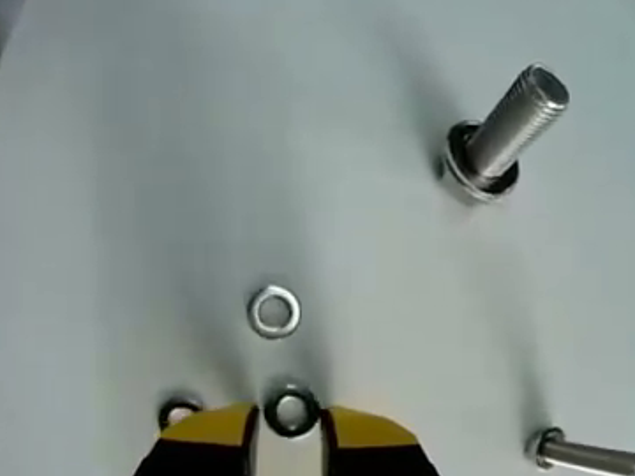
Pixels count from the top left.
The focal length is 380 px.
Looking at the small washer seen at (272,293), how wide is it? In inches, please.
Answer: 0.7 inches.
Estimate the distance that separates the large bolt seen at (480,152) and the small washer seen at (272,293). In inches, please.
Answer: 3.8 inches.
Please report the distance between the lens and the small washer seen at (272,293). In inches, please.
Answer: 5.3 inches.
